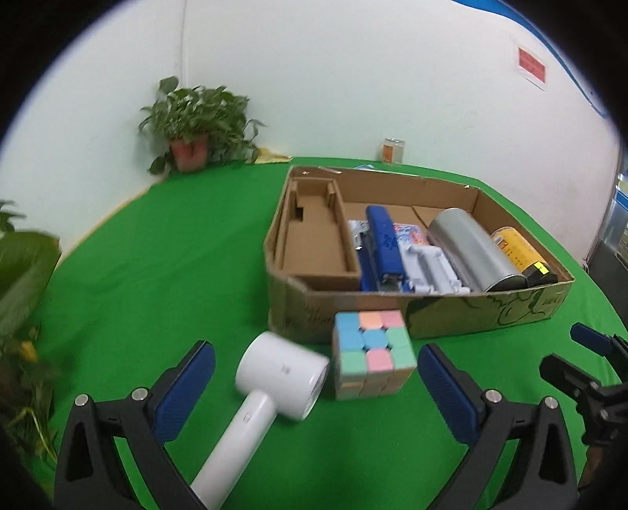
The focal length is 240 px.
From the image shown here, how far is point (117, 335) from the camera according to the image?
207 mm

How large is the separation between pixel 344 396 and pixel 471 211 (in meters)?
0.514

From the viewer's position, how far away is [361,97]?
28.26 inches

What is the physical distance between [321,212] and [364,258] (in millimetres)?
133

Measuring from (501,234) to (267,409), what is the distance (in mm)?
332

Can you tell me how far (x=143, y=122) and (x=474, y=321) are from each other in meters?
0.954

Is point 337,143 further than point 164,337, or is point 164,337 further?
point 337,143

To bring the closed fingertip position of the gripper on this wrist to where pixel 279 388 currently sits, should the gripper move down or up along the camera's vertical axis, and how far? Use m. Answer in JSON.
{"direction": "down", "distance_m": 0.040}

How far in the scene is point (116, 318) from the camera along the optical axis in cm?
22.6

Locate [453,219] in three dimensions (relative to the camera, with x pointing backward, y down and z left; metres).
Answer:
(-0.270, -0.066, -0.176)

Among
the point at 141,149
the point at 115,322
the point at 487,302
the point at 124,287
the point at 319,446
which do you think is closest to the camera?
the point at 319,446

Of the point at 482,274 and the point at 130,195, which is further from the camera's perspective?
the point at 130,195

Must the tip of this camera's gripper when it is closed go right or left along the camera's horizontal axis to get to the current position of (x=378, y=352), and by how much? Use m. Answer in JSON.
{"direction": "right", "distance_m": 0.043}

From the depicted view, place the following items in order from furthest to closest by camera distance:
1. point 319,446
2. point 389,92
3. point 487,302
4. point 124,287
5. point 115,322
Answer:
1. point 389,92
2. point 124,287
3. point 115,322
4. point 487,302
5. point 319,446

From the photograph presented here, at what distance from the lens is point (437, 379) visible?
0.268ft

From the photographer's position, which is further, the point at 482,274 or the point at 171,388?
the point at 482,274

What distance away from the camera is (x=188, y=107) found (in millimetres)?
554

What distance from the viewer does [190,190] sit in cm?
58.3

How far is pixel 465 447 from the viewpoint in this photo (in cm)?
13.2

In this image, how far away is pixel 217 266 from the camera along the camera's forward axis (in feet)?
1.032

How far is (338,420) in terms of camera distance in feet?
0.541

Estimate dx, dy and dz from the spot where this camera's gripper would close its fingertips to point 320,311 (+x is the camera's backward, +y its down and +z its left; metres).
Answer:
(-0.059, -0.003, -0.004)

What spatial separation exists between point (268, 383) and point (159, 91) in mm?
979

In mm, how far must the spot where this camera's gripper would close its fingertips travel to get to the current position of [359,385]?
60

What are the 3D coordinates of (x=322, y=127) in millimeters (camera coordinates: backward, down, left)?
(-802, -543, -27)

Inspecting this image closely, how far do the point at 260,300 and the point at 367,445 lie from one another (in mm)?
186

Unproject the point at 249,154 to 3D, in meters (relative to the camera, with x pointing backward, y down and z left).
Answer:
(-0.807, -0.434, 0.246)
